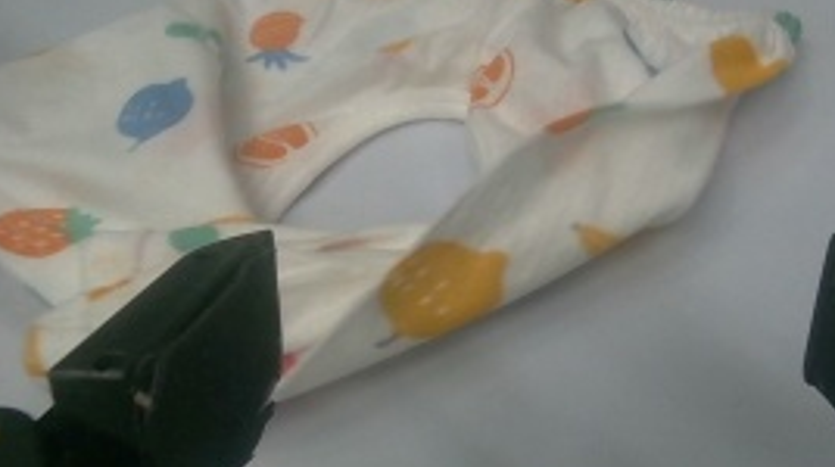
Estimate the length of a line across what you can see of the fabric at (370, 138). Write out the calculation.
Real span ≈ 26.0 cm
Edge pixels: (23, 280), (699, 6)
Span in the image = √((699 − 23)² + (280 − 6)²) = 729 px
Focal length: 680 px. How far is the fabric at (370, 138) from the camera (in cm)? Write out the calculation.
Distance from the camera = focal length × real span / span in the image = 680 × 26.0 / 729 = 24.3 cm
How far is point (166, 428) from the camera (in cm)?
6.5
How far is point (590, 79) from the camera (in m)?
0.24
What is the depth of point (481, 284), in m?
0.18
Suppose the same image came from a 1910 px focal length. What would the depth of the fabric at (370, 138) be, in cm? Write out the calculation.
Distance from the camera = focal length × real span / span in the image = 1910 × 26.0 / 729 = 68.1 cm
